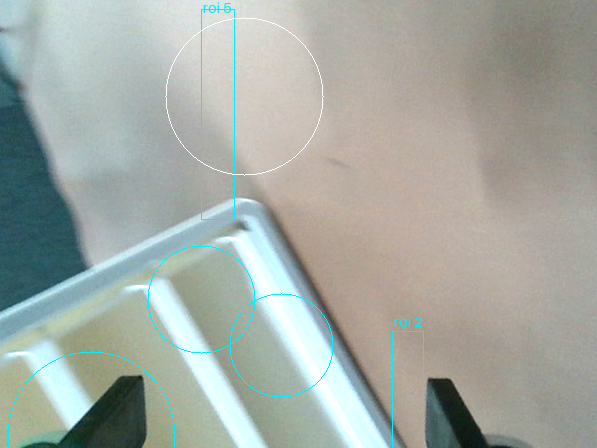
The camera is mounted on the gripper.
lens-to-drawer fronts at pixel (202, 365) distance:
11.1 inches
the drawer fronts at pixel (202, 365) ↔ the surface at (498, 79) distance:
8.5 inches
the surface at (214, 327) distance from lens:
12.1 inches
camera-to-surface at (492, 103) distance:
7.6 inches
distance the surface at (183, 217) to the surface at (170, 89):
4.5 inches
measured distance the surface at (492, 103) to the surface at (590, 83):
1.4 inches
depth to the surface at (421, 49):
8.1 inches
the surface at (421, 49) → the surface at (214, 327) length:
8.0 inches
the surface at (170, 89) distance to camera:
14.1 inches
